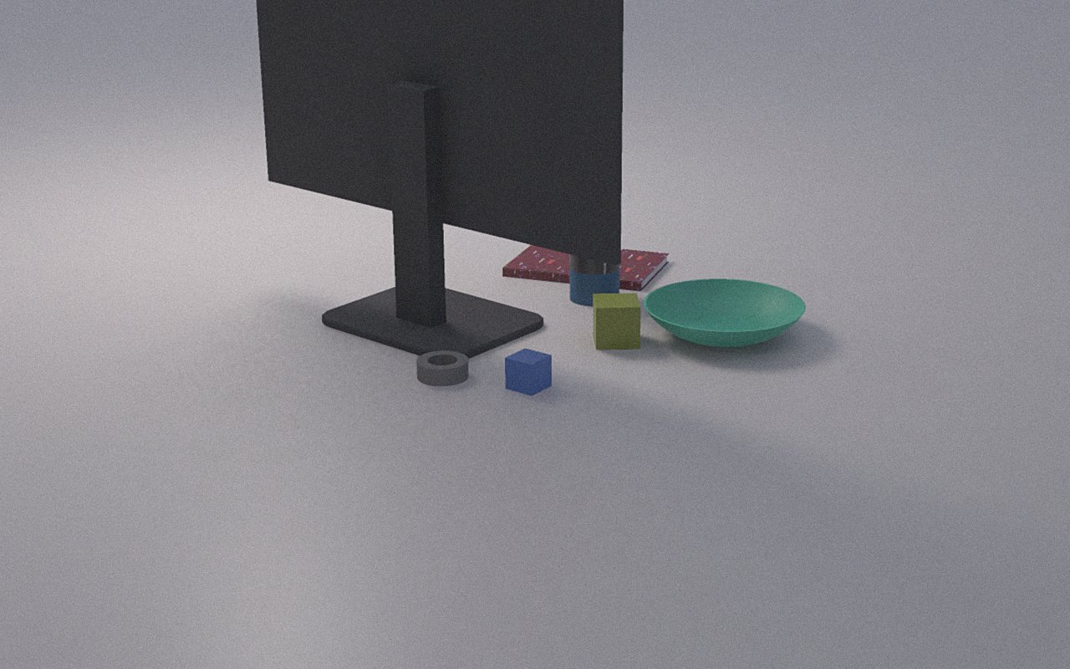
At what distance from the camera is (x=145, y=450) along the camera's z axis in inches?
60.99

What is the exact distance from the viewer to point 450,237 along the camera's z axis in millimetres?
2197

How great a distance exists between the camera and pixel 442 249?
1.818 m

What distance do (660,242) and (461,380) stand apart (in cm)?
55.0

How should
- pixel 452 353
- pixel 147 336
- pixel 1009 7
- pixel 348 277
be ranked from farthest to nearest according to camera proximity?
pixel 1009 7 → pixel 348 277 → pixel 147 336 → pixel 452 353

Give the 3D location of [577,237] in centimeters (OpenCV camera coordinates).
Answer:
(4.4, -10.0, 168.8)

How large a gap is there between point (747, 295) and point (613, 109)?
37.3 cm

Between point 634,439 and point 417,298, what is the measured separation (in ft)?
1.250

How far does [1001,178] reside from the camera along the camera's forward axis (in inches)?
96.78

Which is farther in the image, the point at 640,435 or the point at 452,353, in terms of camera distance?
the point at 452,353

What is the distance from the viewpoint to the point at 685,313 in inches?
73.77

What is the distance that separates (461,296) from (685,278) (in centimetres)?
29.0

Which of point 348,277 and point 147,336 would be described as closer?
point 147,336

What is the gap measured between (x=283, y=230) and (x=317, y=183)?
0.315 metres

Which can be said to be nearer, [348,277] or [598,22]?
[598,22]

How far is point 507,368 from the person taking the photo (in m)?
1.677

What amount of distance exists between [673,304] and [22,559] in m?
0.817

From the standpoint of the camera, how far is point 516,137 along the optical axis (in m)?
1.706

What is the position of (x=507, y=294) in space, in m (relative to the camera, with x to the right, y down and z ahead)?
(-0.033, -0.048, 1.969)

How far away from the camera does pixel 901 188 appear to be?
240.9 cm

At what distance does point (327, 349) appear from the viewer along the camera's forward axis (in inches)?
70.87

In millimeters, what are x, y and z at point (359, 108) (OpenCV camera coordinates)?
(-200, -257, 1850)

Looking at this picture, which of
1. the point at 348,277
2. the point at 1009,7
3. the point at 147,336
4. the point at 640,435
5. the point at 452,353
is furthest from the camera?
the point at 1009,7
